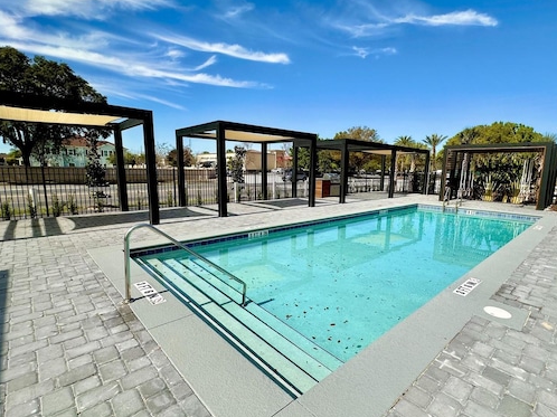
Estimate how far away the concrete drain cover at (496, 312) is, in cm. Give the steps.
Edge pixels: (482, 309), (512, 316)
Physical size ≈ 37.6 cm
Size in pixels = √((512 - 482)² + (316 - 309)²) = 31 px
Focal length ≈ 290 px
Distance from the camera = focal length · physical size / size in pixels = 290 · 37.6 / 31 = 351.7 cm
